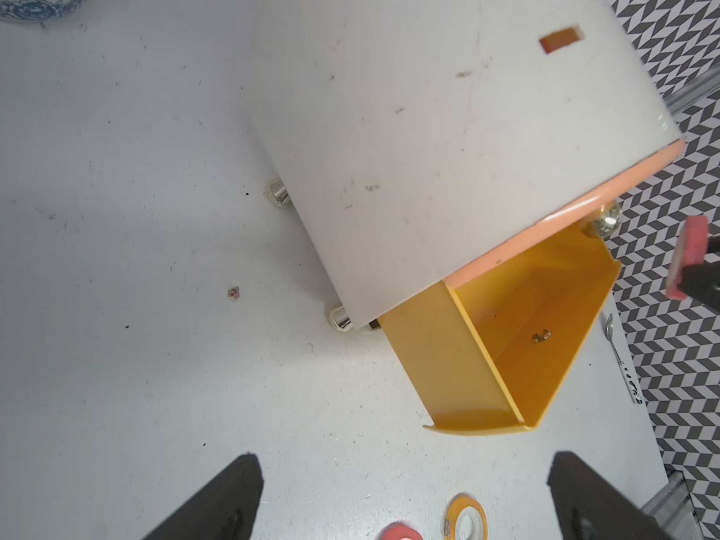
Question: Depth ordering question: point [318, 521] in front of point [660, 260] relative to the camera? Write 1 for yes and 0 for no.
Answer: 1

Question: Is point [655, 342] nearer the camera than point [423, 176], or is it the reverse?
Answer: Point [423, 176].

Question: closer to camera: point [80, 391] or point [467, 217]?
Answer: Point [467, 217].

